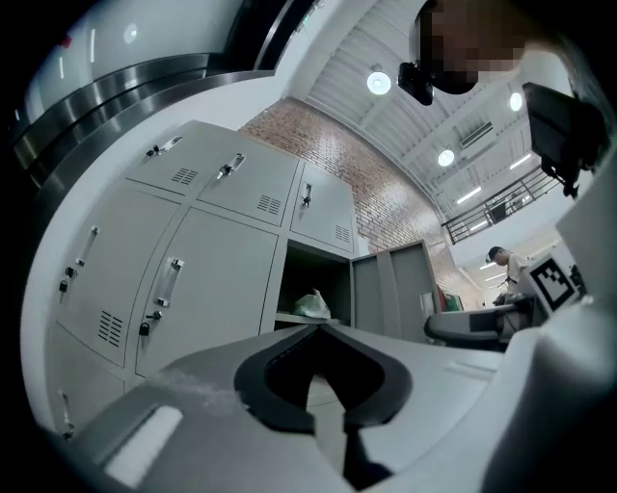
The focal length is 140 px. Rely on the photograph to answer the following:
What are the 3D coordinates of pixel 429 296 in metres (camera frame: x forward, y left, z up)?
(0.303, -0.303, -0.122)

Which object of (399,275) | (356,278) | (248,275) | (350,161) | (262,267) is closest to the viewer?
(248,275)

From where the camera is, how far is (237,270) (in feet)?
1.07

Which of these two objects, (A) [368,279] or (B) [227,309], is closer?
(B) [227,309]

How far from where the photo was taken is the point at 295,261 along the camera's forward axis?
0.53 meters

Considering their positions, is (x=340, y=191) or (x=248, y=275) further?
(x=340, y=191)

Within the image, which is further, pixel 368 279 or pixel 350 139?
pixel 350 139

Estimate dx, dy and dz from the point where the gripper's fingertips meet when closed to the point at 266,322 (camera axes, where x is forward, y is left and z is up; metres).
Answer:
(0.198, 0.111, -0.117)

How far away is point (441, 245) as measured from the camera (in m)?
2.58

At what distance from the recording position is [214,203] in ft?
1.18

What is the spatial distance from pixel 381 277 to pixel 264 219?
0.39 m

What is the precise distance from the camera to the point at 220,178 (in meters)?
0.40

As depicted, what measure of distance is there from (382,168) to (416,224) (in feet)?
4.20

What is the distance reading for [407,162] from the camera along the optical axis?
3432mm

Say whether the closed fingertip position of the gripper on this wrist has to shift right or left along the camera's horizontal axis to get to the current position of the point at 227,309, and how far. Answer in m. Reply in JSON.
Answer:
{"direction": "left", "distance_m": 0.192}

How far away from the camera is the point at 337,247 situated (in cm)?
51.0

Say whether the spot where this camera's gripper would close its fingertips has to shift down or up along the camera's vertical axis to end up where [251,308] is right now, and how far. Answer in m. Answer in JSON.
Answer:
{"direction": "down", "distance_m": 0.084}

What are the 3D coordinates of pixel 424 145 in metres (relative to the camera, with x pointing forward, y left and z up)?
(2.956, -3.196, 2.904)

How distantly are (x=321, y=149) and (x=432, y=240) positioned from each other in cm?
255.0

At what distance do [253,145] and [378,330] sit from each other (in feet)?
2.71

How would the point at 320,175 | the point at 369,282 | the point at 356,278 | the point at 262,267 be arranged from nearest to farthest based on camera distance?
the point at 262,267 < the point at 369,282 < the point at 356,278 < the point at 320,175

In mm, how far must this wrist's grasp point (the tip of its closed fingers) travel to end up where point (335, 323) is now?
386

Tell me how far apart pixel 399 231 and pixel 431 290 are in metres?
1.63

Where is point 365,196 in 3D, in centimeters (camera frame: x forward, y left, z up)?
(159.7, -64.4, 61.0)

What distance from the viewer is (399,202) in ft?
6.92

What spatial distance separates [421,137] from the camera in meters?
2.82

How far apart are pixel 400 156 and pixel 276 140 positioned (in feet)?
12.82
